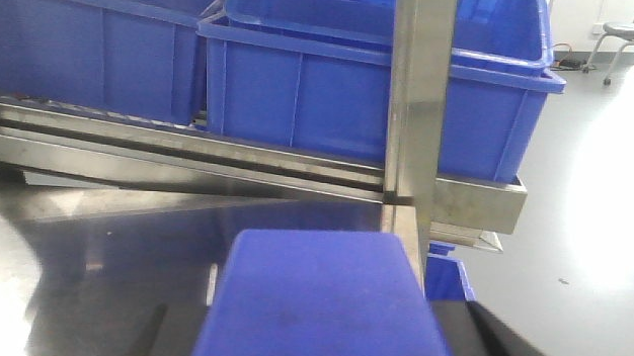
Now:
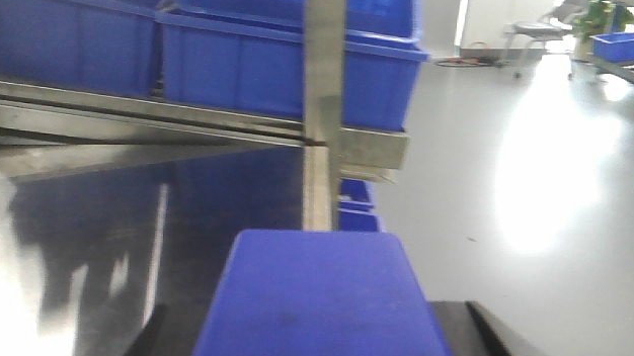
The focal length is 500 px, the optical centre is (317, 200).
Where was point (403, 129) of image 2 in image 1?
[518, 181]
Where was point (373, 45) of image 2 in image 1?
[485, 69]
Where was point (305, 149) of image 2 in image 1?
[385, 208]
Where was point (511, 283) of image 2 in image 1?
[615, 343]
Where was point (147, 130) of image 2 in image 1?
[183, 174]
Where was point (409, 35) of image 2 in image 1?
[535, 57]
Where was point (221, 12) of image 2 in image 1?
[281, 23]
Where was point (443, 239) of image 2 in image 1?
[527, 279]
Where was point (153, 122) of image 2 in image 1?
[190, 162]
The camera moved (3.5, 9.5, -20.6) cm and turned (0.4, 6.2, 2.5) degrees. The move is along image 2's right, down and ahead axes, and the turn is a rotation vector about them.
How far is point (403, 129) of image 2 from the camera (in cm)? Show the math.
In image 1: (518, 181)
Lens distortion: small
Without the rotation = (518, 181) rotated by (-0.4, -6.2, -2.5) degrees = (457, 178)
Shift in x = 457 - 403 = 54 px
Pixels from centre = 457 - 317 = 140 px
Depth = (focal length × move right - pixels from centre × move ahead) / shift = (500 × 3.5 - 140 × (-20.6)) / 54 = (1750 - (-2884)) / 54 = 4634 / 54 = 85.8 cm
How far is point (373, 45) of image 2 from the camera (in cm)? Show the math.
In image 1: (485, 69)
Lens distortion: small
Without the rotation = (485, 69) rotated by (-0.4, -6.2, -2.5) degrees = (421, 71)
Shift in x = 421 - 373 = 48 px
Pixels from centre = 421 - 317 = 104 px
Depth = (focal length × move right - pixels from centre × move ahead) / shift = (500 × 3.5 - 104 × (-20.6)) / 48 = (1750 - (-2142.4)) / 48 = 3892.4 / 48 = 81.1 cm
